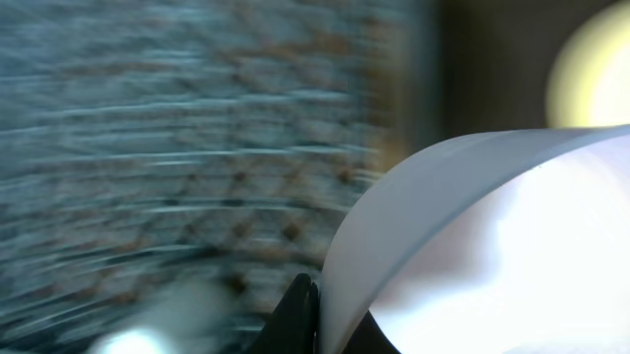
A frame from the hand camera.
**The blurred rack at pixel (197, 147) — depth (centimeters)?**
33.3 cm from the camera.

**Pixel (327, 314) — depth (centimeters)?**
7.6 cm from the camera.

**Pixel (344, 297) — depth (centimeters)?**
7.3 cm from the camera.

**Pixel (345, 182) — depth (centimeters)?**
30.1 cm from the camera.

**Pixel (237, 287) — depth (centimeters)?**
31.3 cm from the camera.

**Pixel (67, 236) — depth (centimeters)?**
35.3 cm from the camera.

